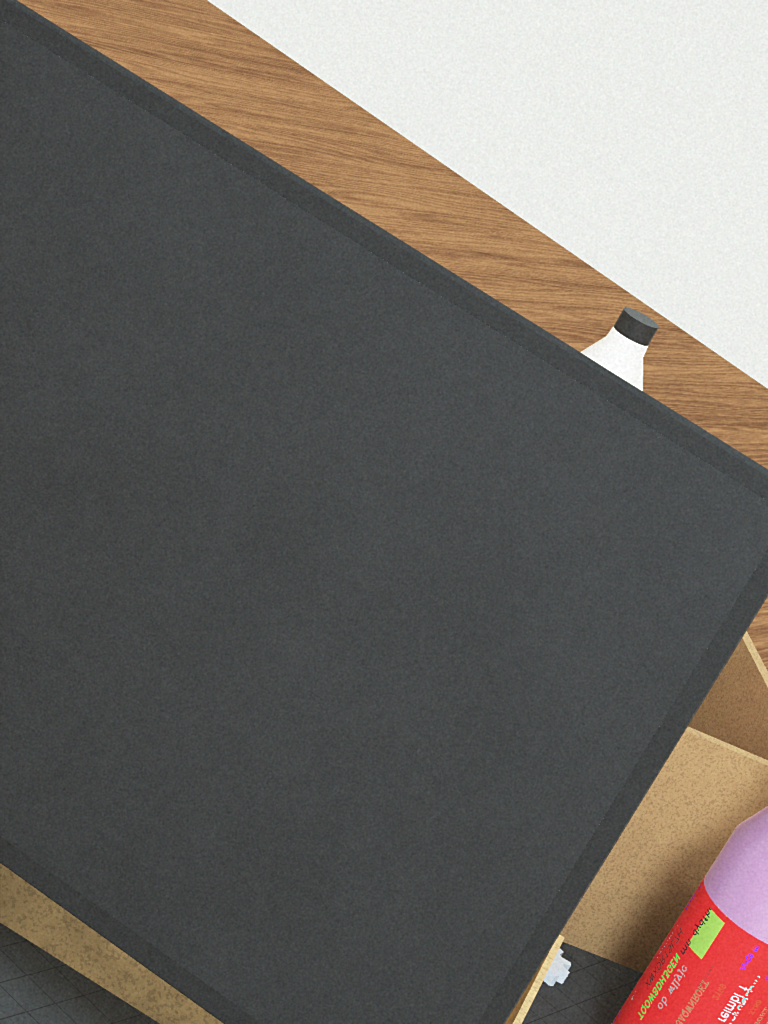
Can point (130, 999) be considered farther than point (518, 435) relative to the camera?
Yes

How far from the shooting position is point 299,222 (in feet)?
3.50

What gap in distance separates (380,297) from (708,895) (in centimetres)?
55.8

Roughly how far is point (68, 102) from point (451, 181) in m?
5.79

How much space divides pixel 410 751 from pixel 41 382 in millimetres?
226

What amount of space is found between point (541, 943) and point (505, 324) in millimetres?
259

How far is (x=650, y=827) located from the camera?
5.472 ft

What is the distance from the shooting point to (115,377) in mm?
1107

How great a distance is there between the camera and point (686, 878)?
1.69 metres

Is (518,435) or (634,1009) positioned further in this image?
(634,1009)

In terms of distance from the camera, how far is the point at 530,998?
1.44 m

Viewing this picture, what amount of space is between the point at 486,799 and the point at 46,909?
1.272 ft

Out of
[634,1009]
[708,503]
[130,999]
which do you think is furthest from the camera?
[634,1009]

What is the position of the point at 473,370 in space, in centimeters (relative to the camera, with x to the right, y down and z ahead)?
(3.6, -5.7, 104.9)

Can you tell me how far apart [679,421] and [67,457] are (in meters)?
0.27

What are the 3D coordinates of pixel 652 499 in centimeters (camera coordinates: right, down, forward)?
(10.7, -0.5, 103.1)

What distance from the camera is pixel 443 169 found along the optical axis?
691.4 centimetres

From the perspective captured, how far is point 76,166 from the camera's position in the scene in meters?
1.10

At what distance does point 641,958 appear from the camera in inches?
67.25

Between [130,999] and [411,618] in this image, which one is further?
[130,999]

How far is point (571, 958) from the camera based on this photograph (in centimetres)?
168.1

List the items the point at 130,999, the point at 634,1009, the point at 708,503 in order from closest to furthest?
the point at 708,503
the point at 130,999
the point at 634,1009

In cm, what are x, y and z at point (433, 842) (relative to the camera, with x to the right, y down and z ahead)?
(2.1, 13.9, 108.9)
